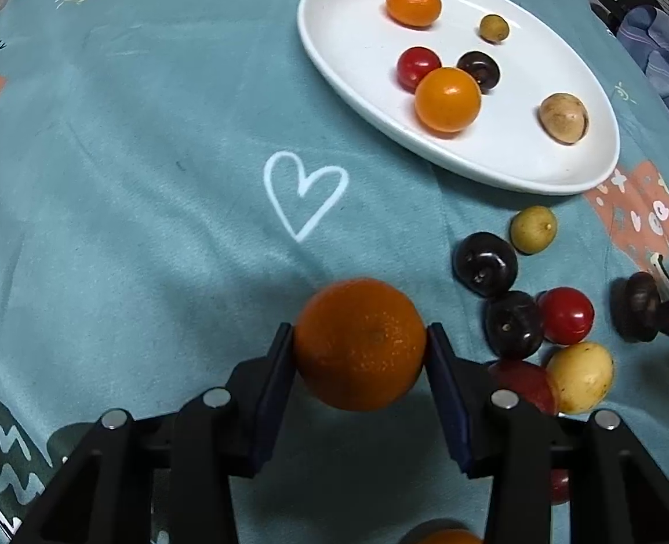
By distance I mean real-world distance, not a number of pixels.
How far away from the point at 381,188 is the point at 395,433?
0.12 metres

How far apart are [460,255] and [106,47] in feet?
0.92

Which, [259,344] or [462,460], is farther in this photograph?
[259,344]

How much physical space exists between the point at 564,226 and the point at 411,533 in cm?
19.3

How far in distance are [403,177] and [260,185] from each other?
0.07 metres

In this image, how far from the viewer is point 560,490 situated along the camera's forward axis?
0.334ft

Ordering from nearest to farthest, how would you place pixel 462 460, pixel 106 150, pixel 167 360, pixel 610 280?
1. pixel 462 460
2. pixel 167 360
3. pixel 106 150
4. pixel 610 280

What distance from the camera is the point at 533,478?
0.05m

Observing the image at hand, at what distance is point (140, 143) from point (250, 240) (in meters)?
0.09

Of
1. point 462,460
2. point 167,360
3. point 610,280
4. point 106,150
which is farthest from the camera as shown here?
point 610,280

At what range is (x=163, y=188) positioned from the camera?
0.16m

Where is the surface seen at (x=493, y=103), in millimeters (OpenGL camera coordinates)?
(111, 117, -213)

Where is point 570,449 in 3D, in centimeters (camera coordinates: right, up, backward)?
(5.3, -4.3, -6.2)

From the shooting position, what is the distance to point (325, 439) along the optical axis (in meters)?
0.14

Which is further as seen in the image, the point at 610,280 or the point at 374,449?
the point at 610,280

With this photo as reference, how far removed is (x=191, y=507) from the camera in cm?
4.8

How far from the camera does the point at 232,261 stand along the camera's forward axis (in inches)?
5.97

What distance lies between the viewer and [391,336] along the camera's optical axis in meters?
0.10

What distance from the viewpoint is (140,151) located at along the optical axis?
16.3 centimetres

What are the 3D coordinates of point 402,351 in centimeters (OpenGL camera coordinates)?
(2.0, -2.4, -10.3)

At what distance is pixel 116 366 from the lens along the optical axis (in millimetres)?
131

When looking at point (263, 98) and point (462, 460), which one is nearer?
point (462, 460)

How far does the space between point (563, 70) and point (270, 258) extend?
11.81 inches
